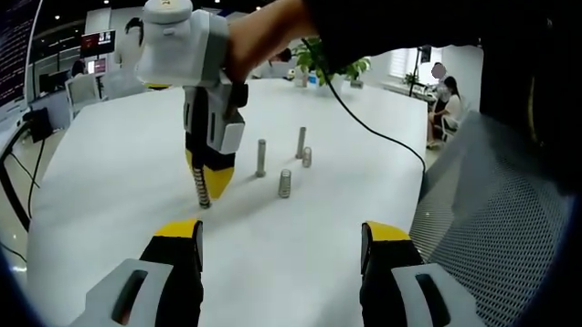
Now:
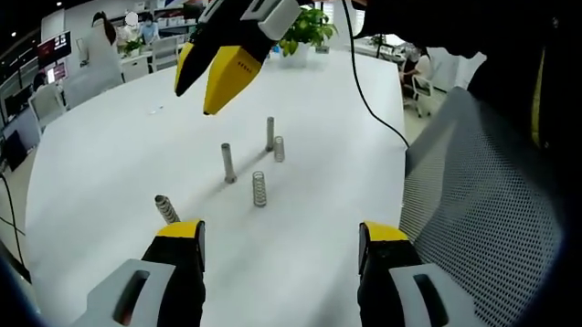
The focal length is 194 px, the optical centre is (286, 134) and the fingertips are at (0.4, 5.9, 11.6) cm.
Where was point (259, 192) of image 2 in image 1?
[285, 186]
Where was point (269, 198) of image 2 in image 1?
[293, 194]
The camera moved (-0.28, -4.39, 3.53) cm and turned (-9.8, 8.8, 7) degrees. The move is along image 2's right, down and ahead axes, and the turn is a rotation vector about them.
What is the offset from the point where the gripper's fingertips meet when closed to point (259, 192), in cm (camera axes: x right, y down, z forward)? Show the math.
In image 1: (285, 186)
Lens distortion: small
Corrected for the turn = (285, 186) rotated by (9.8, -8.8, -7) degrees = (260, 154)
Parallax in y = 154 - 192 = -38 px
Pixels from centre = 154 - 134 = 20 px
Depth = (focal length × move down - pixels from centre × move ahead) / parallax = (194 × (-4.39) - 20 × 3.53) / (-38) = (-851.66 - 70.6) / (-38) = -922.26 / (-38) = 24.3 cm
Right of the camera ≈ -3.4 cm
Down from the camera ≈ 7.5 cm
Offset = (right, down, depth) - fingertips = (-3.4, 7.5, 24.3) - (0.4, 5.9, 11.6) = (-3.8, 1.6, 12.7) cm
Would closing now pinch that exact spot? no
